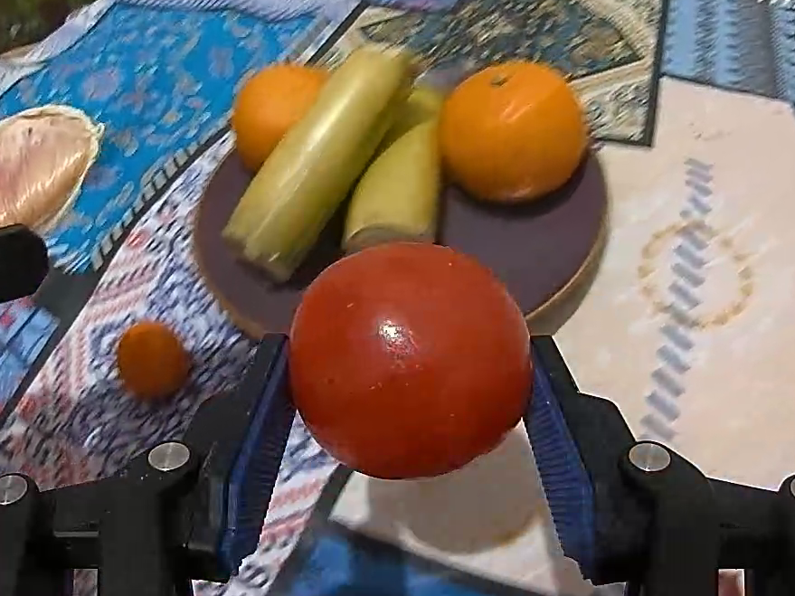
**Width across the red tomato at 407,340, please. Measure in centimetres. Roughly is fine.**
5 cm

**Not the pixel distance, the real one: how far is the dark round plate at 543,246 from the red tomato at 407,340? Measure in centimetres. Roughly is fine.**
15 cm

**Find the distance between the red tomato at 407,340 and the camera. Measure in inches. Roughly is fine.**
4 in

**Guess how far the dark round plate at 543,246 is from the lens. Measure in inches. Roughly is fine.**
9 in

